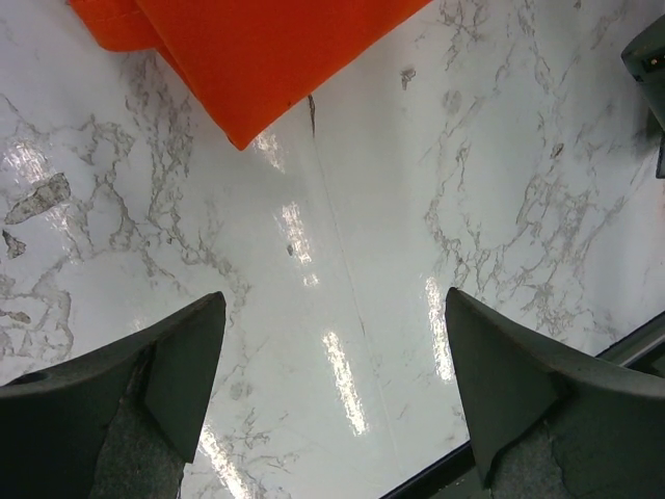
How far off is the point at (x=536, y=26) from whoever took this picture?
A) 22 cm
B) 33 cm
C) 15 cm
A)

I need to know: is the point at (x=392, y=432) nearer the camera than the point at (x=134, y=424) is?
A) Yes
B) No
B)

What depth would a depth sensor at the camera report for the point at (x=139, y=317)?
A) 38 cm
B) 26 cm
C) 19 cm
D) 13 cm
C)

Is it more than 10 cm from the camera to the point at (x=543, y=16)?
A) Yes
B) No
A)

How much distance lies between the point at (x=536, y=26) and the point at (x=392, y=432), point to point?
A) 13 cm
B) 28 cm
B)

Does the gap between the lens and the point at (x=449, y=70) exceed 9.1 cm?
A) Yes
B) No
A)

